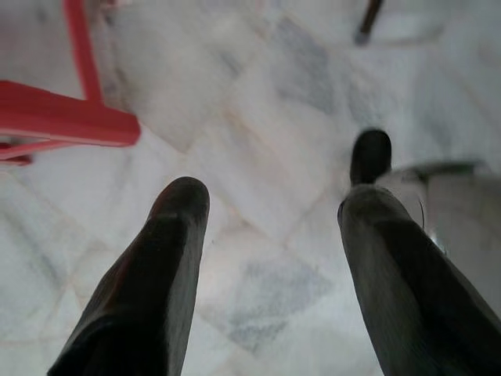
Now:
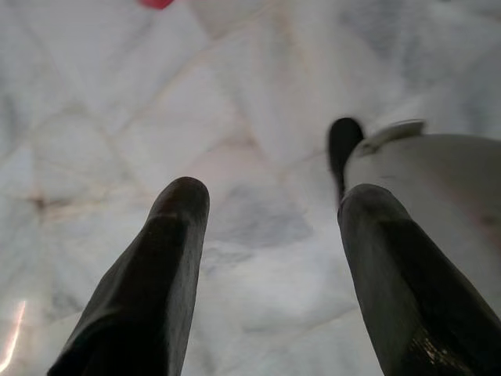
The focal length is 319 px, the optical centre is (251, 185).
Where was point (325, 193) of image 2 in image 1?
[329, 245]
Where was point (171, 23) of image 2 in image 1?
[146, 152]
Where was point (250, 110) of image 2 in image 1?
[235, 198]
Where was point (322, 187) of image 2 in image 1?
[324, 241]
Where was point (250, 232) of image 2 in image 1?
[276, 302]
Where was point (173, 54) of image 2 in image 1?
[155, 175]
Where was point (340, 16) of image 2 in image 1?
[278, 94]
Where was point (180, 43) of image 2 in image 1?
[158, 165]
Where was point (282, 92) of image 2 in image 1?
[255, 172]
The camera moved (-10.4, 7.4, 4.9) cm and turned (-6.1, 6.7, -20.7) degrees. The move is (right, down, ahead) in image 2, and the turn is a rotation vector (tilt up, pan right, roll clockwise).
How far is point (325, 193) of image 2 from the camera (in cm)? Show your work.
Same point in image 1: (329, 245)
Lens distortion: small
Without the rotation = (329, 245) rotated by (6.1, -6.7, 20.7) degrees = (271, 227)
Parallax in x = 271 − 325 = -54 px
Pixels from centre = 271 − 251 = 20 px
Depth = (focal length × move right − pixels from centre × move ahead) ÷ parallax = (319 × (-10.4) − 20 × 4.9) ÷ (-54) = (-3317.6 − 98) ÷ (-54) = -3415.6 ÷ (-54) = 63.3 cm
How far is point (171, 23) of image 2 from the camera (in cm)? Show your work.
Same point in image 1: (146, 152)
Lens distortion: small
Without the rotation = (146, 152) rotated by (6.1, -6.7, 20.7) degrees = (127, 71)
Parallax in y = 71 − 23 = 48 px
Pixels from centre = 71 − 185 = -114 px
Depth = (focal length × move down − pixels from centre × move ahead) ÷ parallax = (319 × 7.4 − (-114) × 4.9) ÷ 48 = (2360.6 − (-558.6)) ÷ 48 = 2919.2 ÷ 48 = 60.8 cm
